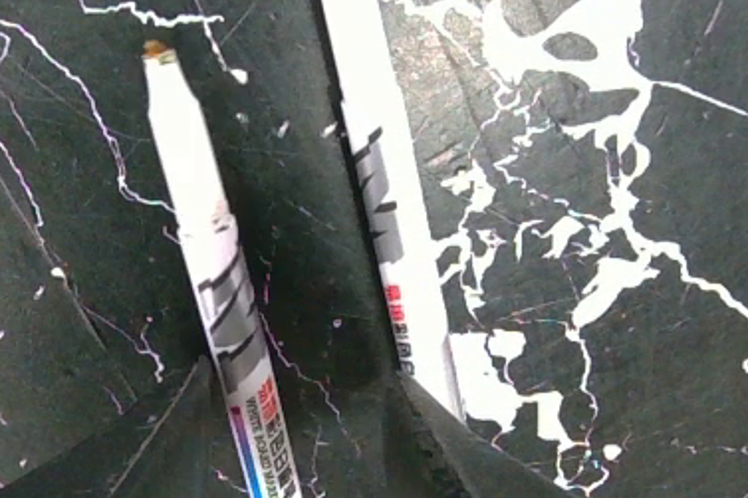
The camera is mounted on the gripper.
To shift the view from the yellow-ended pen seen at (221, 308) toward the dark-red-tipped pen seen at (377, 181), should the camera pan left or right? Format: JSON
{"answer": "right"}
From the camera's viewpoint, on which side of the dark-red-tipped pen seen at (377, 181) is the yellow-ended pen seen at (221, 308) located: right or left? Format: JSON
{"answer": "left"}
